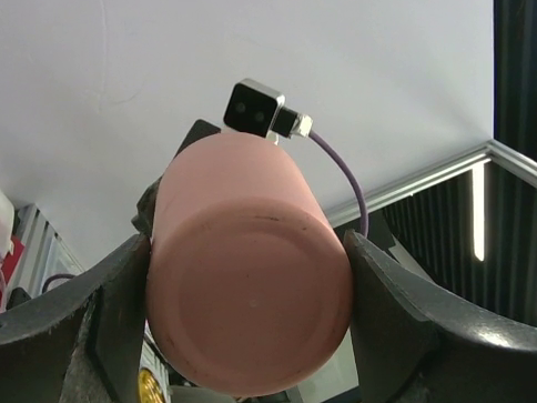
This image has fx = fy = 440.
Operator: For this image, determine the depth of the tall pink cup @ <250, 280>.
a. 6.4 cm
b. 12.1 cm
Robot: b. 12.1 cm
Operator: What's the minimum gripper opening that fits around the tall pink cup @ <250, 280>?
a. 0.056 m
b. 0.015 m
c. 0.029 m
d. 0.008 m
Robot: a. 0.056 m
